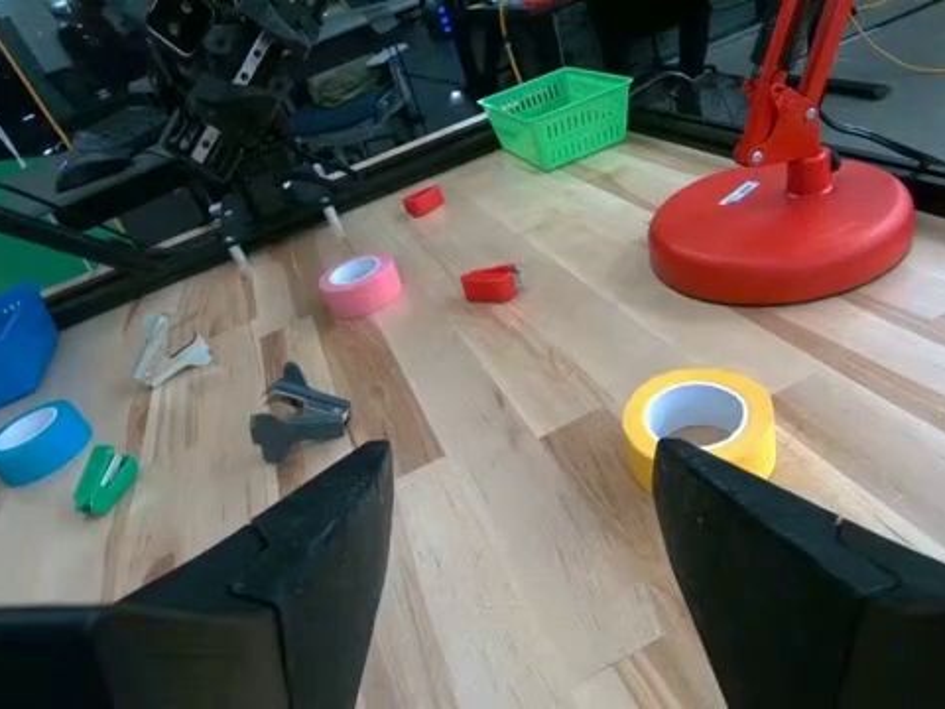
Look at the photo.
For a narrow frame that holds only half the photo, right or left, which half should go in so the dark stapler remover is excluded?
right
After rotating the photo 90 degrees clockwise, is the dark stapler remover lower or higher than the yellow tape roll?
higher
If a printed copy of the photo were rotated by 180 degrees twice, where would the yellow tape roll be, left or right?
right
